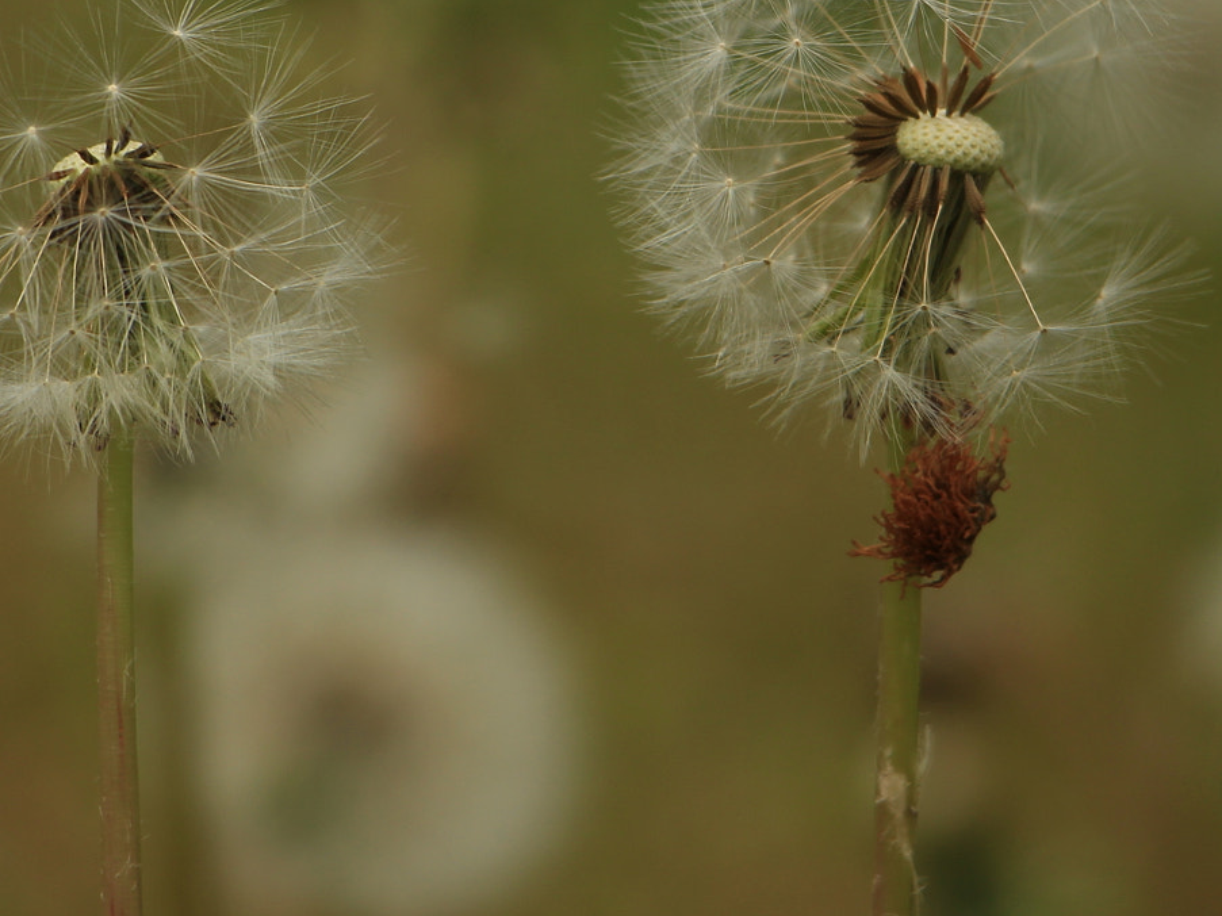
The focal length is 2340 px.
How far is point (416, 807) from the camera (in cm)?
27.1
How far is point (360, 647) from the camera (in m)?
0.269
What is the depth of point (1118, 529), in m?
0.341
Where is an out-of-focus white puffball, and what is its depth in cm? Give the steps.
Pixel: (380, 723)
Edges: (256, 543), (500, 897)
Span in the image = √((500 - 256)² + (897 - 543)²) = 430 px
Physical span ≈ 5.0 cm
Depth = focal length × physical span / span in the image = 2340 × 5.0 / 430 = 27.2 cm
